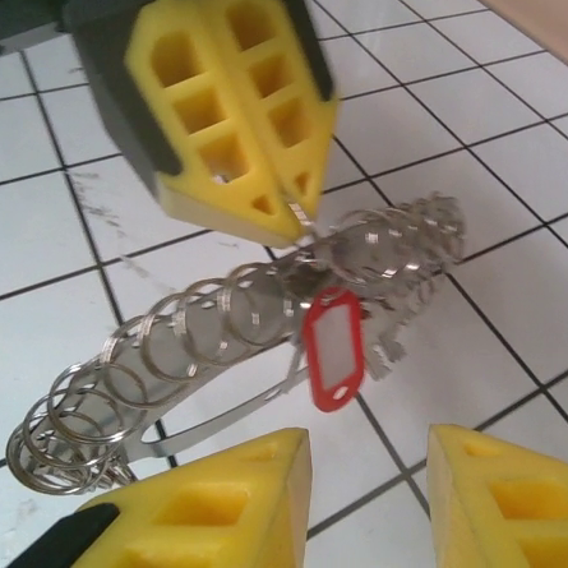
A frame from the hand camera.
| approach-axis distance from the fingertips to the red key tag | 6.0cm |
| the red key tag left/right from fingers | 1.0cm to the left |
